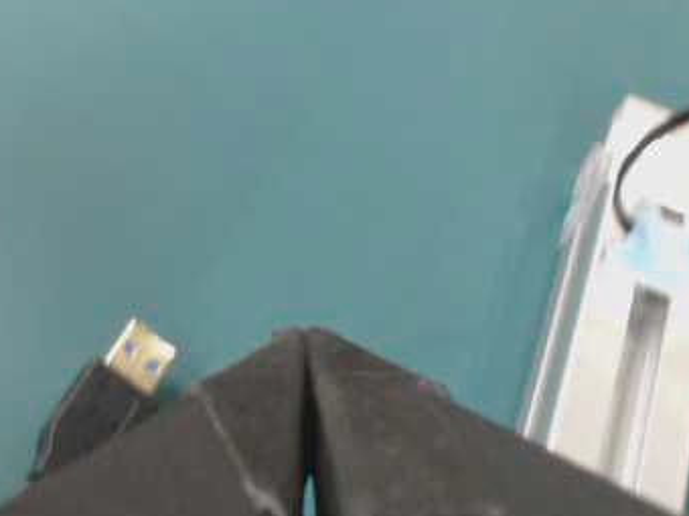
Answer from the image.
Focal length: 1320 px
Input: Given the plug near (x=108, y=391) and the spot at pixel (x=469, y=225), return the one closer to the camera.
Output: The plug near (x=108, y=391)
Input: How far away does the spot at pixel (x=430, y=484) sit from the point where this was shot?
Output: 9.3 cm
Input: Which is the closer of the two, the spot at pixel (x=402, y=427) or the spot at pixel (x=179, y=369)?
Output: The spot at pixel (x=402, y=427)
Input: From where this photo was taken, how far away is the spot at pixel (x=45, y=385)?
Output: 26.8 cm
